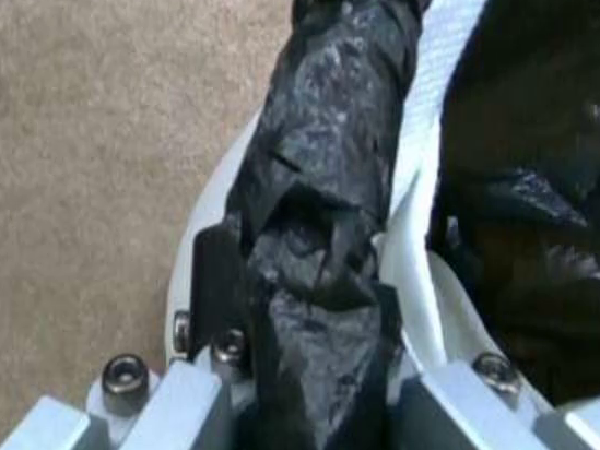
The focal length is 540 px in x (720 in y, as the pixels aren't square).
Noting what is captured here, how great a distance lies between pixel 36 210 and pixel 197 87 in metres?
0.155

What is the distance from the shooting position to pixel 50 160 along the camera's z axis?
15.33 inches

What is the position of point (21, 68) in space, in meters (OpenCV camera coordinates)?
(-0.225, -0.096, 0.402)

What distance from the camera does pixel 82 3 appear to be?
0.437m

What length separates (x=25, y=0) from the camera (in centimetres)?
42.0

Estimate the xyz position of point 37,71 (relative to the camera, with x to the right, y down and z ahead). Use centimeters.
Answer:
(-21.2, -9.4, 40.5)

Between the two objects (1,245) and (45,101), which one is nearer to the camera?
(1,245)

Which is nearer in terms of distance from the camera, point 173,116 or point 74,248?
point 74,248

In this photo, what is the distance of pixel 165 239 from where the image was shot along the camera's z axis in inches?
15.93

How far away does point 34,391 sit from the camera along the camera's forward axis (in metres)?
0.341

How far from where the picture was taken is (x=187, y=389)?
8.3cm

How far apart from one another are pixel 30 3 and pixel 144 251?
191 millimetres

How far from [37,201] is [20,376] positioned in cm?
9.9

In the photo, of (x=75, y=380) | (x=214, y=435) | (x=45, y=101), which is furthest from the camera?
(x=45, y=101)

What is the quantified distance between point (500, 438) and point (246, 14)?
45.2 centimetres

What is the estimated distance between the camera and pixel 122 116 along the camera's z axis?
1.380 ft

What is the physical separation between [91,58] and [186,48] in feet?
0.271

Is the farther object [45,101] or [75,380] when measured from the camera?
[45,101]

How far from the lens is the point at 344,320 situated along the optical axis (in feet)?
0.312

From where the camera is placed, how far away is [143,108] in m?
0.429

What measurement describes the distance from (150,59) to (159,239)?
124 millimetres

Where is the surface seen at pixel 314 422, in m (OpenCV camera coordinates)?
(0.002, 0.023, 0.085)

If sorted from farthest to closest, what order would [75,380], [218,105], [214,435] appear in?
[218,105] → [75,380] → [214,435]
